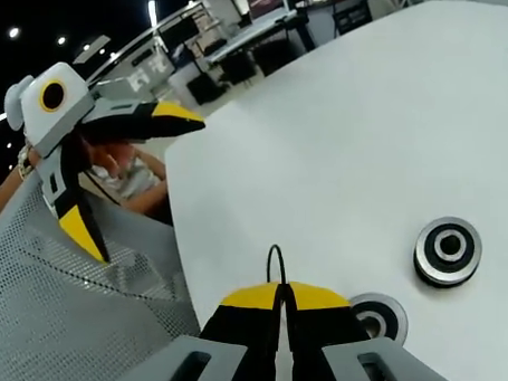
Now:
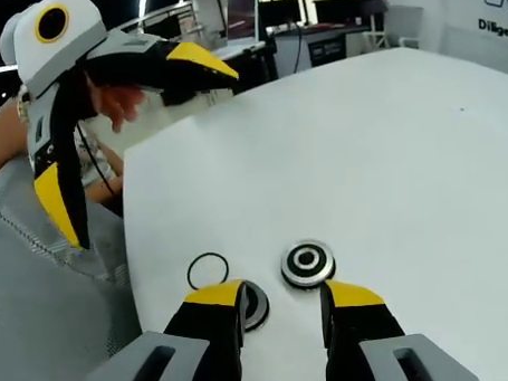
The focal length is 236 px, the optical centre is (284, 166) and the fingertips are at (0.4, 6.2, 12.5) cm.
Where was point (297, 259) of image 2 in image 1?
[439, 247]
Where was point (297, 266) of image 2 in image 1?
[439, 256]
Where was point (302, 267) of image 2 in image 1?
[446, 257]
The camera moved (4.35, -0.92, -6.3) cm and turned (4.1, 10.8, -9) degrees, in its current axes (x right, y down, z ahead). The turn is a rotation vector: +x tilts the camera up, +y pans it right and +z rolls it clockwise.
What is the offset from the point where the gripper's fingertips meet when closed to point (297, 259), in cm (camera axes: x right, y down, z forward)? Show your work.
Same point in image 1: (439, 247)
Lens distortion: too large to triangulate
Estimated depth ≈ 17.3 cm
Right of the camera ≈ 1.0 cm
Down from the camera ≈ 7.3 cm
From the fingertips = (right, down, depth) − fingertips = (1.0, 7.3, 17.3) − (0.4, 6.2, 12.5) = (0.6, 1.1, 4.8) cm
Would the fingertips close on that exact spot? no
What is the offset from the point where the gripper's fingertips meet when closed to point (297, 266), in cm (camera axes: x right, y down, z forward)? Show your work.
Same point in image 1: (439, 256)
Lens distortion: too large to triangulate
Estimated depth ≈ 16.9 cm
Right of the camera ≈ 1.0 cm
Down from the camera ≈ 7.7 cm
From the fingertips = (right, down, depth) − fingertips = (1.0, 7.7, 16.9) − (0.4, 6.2, 12.5) = (0.6, 1.5, 4.4) cm
Would the fingertips close on that exact spot? no
